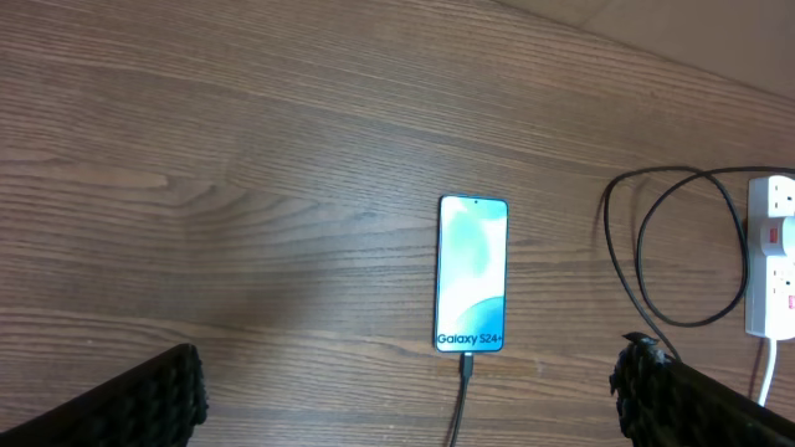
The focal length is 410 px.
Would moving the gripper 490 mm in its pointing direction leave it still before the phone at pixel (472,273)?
No
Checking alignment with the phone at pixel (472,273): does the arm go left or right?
Right
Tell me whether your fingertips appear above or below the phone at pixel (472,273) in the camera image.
Below
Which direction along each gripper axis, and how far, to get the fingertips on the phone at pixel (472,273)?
Right: 76 mm, down: 154 mm and forward: 277 mm
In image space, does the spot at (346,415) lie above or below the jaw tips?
Below
